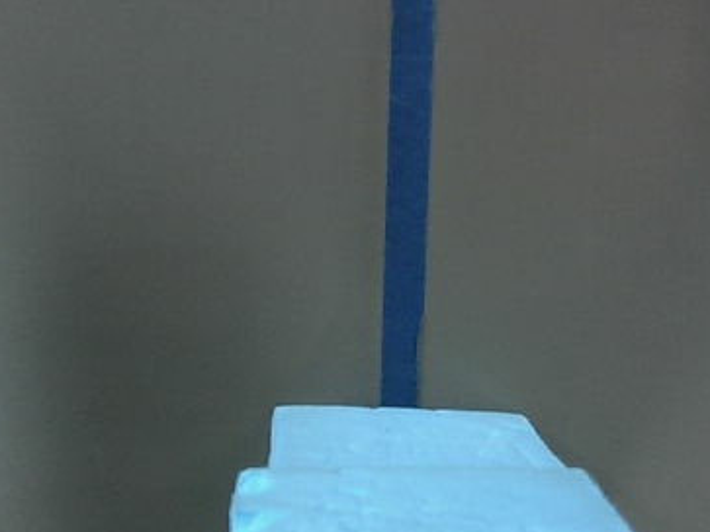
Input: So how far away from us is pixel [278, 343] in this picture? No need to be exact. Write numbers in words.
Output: twenty-two centimetres
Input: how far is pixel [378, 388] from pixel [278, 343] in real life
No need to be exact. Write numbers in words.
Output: three centimetres
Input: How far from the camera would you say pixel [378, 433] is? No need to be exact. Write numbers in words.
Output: twenty-one centimetres
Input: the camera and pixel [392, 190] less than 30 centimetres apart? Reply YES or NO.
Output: YES
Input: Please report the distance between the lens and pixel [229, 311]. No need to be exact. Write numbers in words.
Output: twenty-two centimetres
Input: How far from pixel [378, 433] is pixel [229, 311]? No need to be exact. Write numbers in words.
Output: five centimetres
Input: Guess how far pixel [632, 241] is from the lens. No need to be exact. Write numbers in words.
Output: twenty-two centimetres
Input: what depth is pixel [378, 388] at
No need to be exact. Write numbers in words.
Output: twenty-two centimetres
